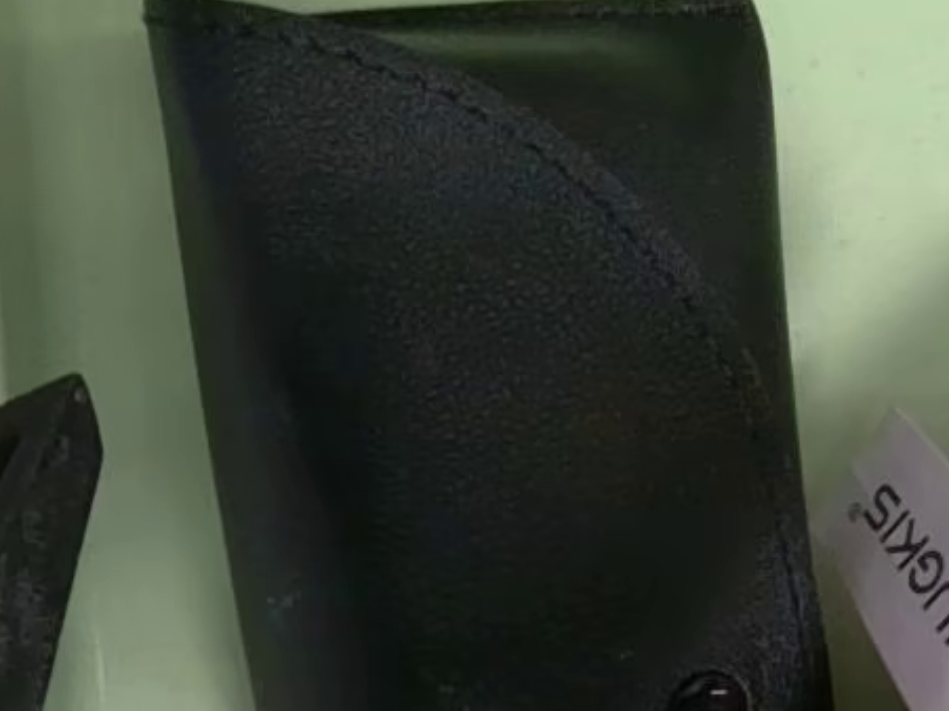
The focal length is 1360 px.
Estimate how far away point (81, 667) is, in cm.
18.5
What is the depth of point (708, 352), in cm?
14.8
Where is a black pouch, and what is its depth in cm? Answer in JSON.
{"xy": [478, 240], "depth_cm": 14.2}
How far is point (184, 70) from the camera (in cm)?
14.2
